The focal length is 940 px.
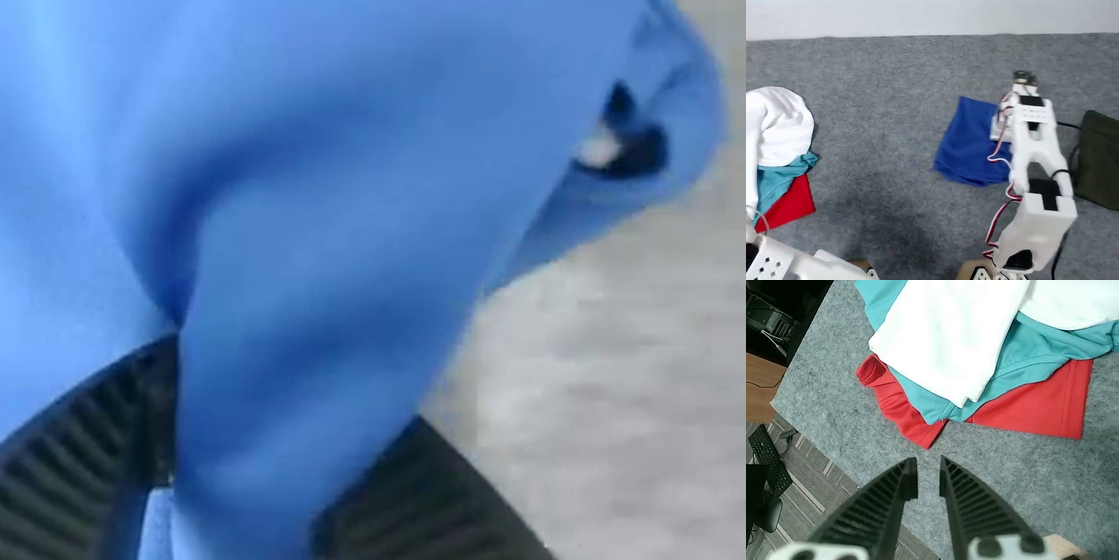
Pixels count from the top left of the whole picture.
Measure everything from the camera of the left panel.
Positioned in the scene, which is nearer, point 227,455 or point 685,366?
point 227,455

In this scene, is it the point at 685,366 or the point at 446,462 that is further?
the point at 685,366

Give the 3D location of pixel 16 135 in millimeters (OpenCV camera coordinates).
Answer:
(-50, -20, 129)

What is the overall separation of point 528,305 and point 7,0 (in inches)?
3.44

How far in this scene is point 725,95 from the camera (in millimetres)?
137

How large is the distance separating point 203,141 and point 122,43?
17mm

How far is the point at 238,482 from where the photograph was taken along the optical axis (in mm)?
118

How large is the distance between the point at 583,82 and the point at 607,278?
0.04 m

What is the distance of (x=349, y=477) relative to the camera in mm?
111

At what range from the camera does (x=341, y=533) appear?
0.10m

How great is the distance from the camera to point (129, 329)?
5.36 inches

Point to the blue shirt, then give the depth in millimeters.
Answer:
[26,23], 123 millimeters

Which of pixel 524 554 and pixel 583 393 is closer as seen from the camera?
pixel 524 554

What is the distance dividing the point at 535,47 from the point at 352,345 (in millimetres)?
44

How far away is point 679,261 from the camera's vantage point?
5.74 inches

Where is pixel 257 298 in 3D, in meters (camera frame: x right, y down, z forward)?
(-0.015, 0.003, 0.124)

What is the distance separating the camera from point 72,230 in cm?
13.2

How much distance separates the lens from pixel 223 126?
0.400ft
